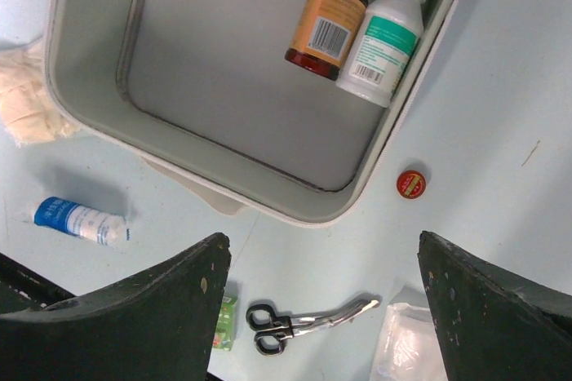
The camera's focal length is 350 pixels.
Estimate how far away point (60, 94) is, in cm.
25.8
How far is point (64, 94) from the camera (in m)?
0.261
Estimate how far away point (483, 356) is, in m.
0.089
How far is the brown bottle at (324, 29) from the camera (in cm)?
25.8
